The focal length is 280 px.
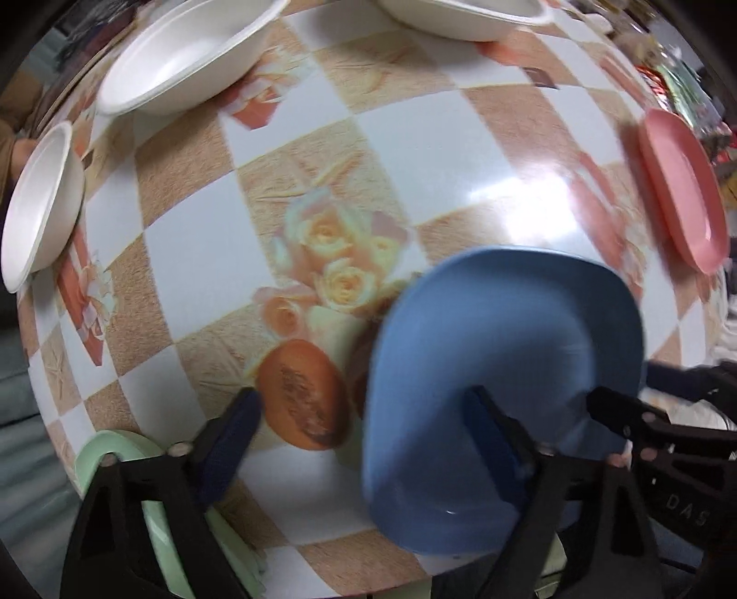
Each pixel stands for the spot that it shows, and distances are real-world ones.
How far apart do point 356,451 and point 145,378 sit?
0.410 feet

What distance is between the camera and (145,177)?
0.402 feet

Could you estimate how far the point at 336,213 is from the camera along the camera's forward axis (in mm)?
120

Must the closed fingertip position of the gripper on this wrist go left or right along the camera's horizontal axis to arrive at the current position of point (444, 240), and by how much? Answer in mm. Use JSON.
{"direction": "right", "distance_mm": 37}

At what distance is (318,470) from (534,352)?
119 mm

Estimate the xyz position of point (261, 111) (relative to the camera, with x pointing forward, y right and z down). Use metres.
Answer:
(0.120, -0.055, -0.111)

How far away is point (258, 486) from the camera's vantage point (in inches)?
4.90

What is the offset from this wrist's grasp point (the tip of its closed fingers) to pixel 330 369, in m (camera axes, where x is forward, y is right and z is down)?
(-0.009, -0.014, -0.011)

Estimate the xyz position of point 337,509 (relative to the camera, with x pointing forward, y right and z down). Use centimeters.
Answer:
(12.3, -1.3, 10.2)

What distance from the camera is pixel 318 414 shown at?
122mm

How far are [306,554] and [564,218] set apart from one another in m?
0.243

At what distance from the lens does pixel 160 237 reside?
12.3cm

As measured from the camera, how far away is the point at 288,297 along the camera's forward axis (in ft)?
0.399

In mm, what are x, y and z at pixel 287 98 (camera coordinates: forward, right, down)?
(119, -41, -118)

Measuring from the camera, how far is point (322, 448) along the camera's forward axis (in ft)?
0.404

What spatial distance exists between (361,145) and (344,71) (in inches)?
2.31

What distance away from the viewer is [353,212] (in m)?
0.120

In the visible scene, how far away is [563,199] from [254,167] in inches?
6.39

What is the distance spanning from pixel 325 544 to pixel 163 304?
162mm

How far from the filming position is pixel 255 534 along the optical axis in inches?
4.96

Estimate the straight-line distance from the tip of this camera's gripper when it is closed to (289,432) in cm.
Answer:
4.1

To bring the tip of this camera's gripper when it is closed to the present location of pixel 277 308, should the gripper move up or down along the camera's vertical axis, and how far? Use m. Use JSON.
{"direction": "up", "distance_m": 0.037}
